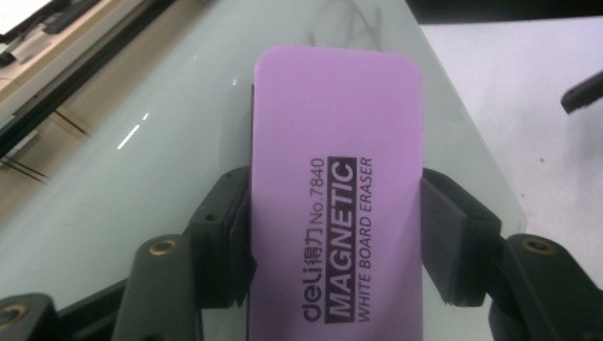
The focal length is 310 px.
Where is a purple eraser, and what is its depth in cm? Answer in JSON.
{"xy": [337, 162], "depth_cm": 8.3}
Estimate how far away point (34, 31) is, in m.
1.327
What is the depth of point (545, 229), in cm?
27.6
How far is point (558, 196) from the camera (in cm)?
28.7
